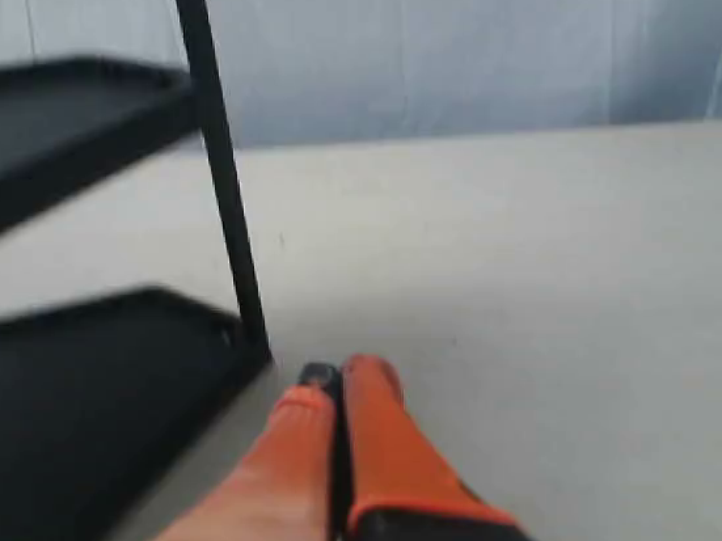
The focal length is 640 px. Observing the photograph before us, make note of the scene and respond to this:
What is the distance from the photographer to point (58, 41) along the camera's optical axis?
0.72 meters

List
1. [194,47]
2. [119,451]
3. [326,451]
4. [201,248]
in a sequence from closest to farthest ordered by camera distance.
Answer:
[326,451]
[194,47]
[119,451]
[201,248]

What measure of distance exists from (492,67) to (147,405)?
50.7 centimetres

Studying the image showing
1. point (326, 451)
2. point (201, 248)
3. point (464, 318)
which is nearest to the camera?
point (326, 451)

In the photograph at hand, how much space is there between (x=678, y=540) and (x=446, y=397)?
0.13m

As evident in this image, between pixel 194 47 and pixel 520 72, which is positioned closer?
pixel 194 47

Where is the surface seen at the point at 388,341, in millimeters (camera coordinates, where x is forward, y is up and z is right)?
(434, -47, 18)

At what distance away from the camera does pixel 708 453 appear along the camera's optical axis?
1.115ft

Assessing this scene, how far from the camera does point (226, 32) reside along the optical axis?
0.70 meters

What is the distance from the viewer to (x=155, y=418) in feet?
1.25

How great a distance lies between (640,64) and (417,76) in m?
0.23

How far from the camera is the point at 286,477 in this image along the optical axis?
7.9cm

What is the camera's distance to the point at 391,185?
0.62 m

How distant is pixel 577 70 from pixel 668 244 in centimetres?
27.2

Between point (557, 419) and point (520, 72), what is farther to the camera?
point (520, 72)

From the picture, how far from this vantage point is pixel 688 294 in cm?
45.0

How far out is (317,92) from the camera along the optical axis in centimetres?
72.8

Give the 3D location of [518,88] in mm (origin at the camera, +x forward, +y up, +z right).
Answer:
(708, 200, 173)

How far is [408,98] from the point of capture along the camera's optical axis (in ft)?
2.38

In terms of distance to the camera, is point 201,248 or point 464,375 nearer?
point 464,375

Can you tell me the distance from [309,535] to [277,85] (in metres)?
0.71

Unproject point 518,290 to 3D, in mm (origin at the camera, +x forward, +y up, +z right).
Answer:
(470, -14, 113)

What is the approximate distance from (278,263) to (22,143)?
26.6cm
